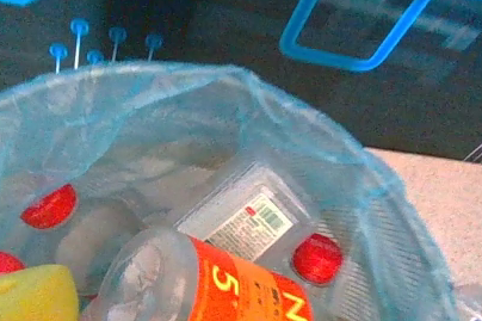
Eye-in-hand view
(1) So how far away from us is the light-blue bag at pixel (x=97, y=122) in this picture?
Solution: It's about 237 mm away.
(2) Is the red cap at pixel (x=54, y=207) left or right of the gripper, and by how much?
Solution: 121 mm to the left, more or less.
(3) Project the fingertip-to-red cap at pixel (x=54, y=207) vector onto the approach axis: how long is it?
Solution: Approximately 131 mm.
(4) Test item: indicate whether the light-blue bag is located left or right of the gripper.
Solution: Left, no doubt.
